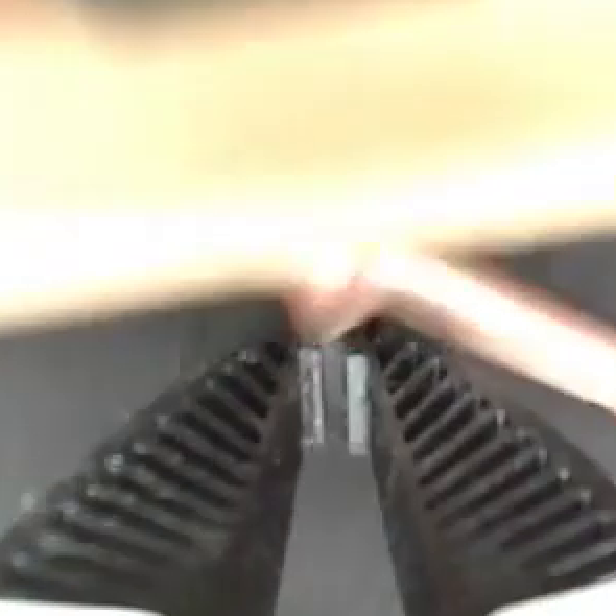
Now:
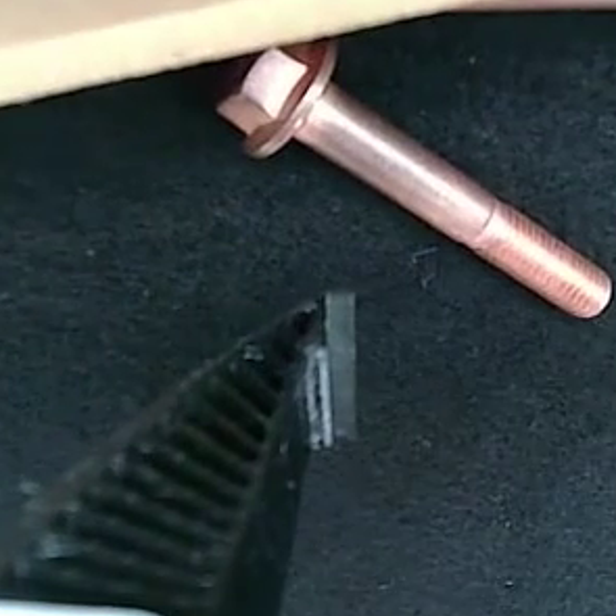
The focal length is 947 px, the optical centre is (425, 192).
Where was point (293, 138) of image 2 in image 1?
moved
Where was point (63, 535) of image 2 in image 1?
on the gripper
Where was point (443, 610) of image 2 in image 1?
out of view
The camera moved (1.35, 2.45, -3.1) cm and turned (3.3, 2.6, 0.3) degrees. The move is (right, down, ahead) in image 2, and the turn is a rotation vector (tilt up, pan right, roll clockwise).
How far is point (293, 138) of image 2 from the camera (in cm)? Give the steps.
In image 1: it moved, so can't triangulate
Estimated depth ≈ 13.9 cm
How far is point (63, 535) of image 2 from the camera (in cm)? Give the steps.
In image 1: it moves with the camera, so can't triangulate
Estimated depth ≈ 8.8 cm
